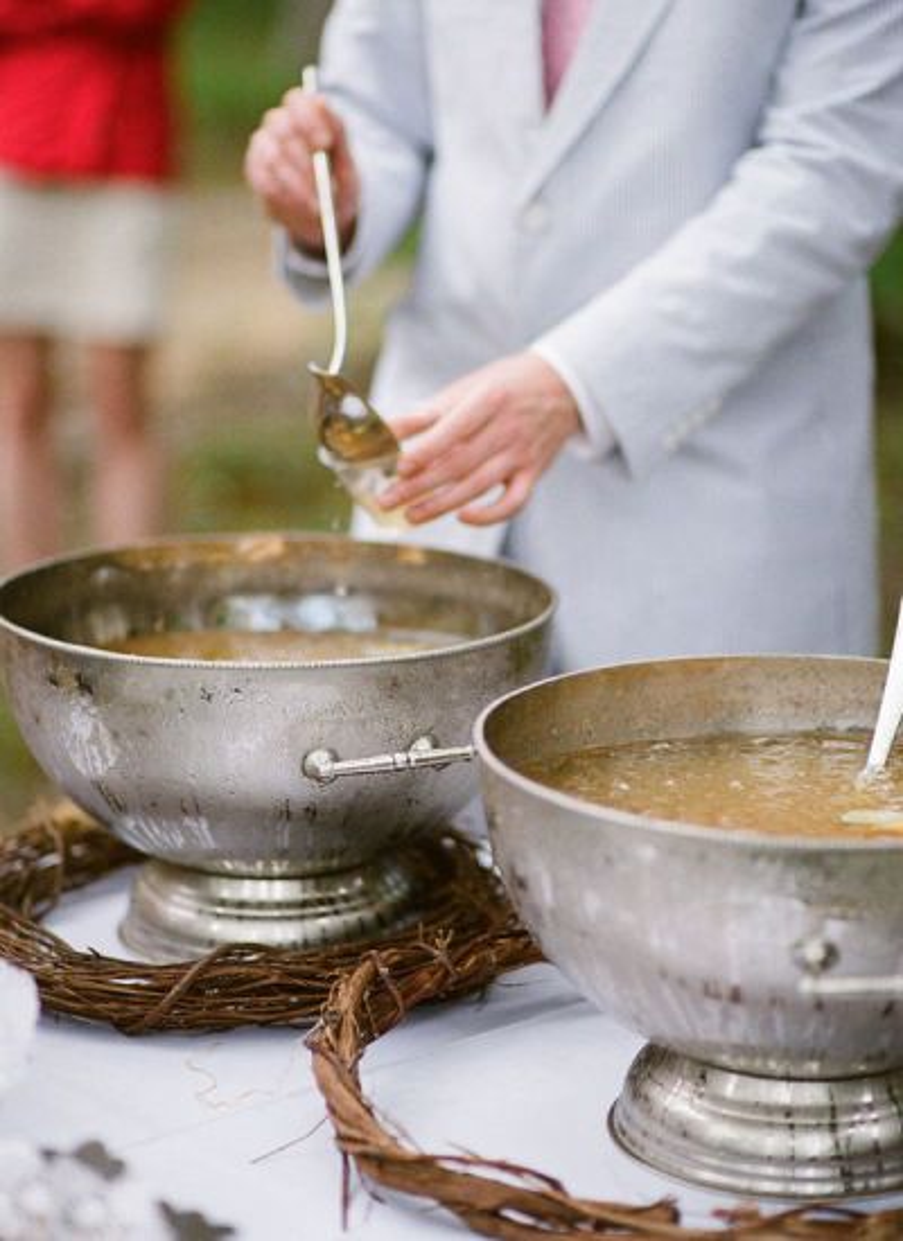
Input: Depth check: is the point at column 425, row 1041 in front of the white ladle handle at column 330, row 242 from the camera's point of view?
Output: yep
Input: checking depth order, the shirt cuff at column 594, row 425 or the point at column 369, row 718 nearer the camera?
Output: the point at column 369, row 718
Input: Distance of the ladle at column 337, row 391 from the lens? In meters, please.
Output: 2.10m
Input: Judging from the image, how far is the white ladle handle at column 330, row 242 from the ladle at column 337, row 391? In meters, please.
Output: 0.19m
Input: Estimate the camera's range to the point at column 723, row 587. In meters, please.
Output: 2.46m
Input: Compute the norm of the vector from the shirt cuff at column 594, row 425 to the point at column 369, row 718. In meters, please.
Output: 0.43m
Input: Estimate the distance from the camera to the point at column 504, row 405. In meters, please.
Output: 2.14m
